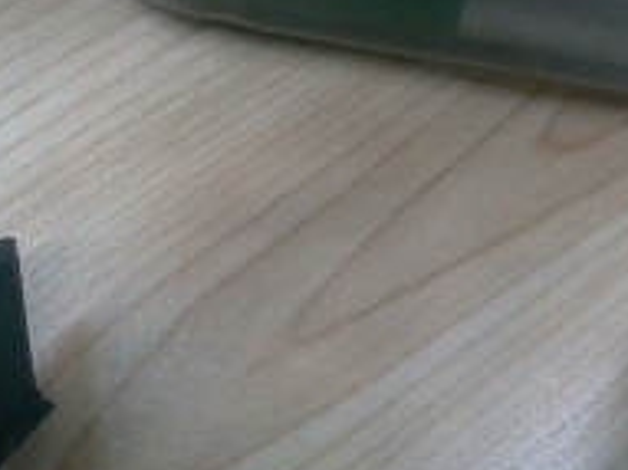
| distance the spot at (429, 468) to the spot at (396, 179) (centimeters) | 4.4 |
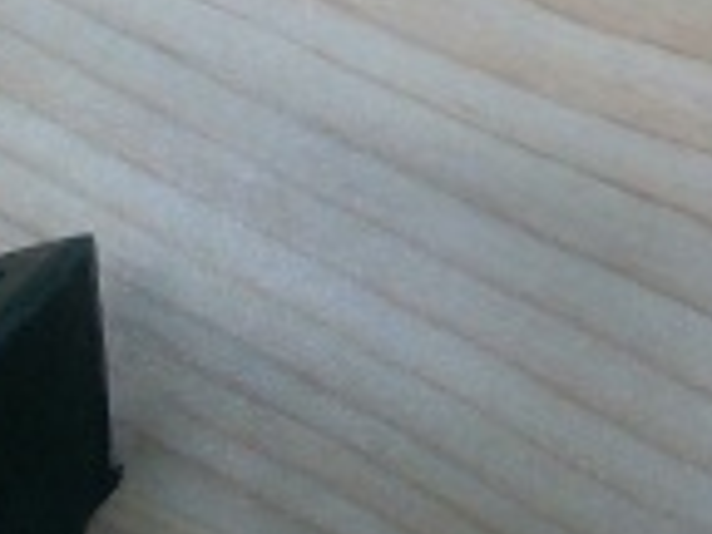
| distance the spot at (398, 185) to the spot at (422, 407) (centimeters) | 2.5 |
